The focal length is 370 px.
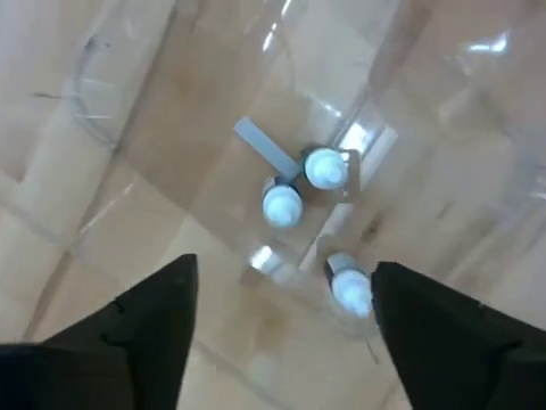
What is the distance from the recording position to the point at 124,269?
0.669 feet

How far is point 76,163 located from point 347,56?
0.151 metres

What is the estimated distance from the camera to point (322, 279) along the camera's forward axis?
0.691 ft

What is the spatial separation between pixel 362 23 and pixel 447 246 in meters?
0.127

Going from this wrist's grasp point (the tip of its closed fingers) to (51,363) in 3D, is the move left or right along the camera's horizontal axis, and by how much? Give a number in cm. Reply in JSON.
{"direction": "left", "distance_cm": 2.9}

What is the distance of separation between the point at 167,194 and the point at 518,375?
17.1 cm

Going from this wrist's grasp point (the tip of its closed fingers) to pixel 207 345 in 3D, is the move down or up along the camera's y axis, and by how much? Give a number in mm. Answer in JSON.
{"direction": "down", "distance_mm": 63}

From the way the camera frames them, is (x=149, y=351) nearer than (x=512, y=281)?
Yes

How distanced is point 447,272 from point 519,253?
41 mm

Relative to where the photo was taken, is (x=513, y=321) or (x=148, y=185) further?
(x=148, y=185)

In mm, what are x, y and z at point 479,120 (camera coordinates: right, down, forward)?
(107, -44, 196)

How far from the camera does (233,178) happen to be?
0.196 m

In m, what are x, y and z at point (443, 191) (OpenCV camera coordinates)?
(0.091, -0.007, 0.203)

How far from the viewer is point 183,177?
0.639 ft

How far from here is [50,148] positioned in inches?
7.42

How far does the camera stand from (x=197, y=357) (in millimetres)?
218

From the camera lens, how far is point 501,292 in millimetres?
217

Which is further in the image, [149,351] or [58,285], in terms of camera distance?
[58,285]

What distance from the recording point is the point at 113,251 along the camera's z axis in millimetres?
202

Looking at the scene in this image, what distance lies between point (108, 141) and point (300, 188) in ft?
0.342

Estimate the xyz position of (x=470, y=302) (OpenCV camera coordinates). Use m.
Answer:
(0.041, 0.020, 0.079)

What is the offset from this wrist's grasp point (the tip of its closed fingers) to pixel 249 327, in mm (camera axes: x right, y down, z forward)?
(-19, 52, 105)

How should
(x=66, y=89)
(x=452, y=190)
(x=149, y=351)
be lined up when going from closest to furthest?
1. (x=149, y=351)
2. (x=66, y=89)
3. (x=452, y=190)

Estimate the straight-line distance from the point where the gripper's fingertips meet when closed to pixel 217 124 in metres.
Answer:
0.106

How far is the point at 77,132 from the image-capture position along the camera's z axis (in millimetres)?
187

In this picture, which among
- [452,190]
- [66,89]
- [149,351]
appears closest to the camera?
[149,351]

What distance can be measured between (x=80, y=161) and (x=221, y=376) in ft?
0.489
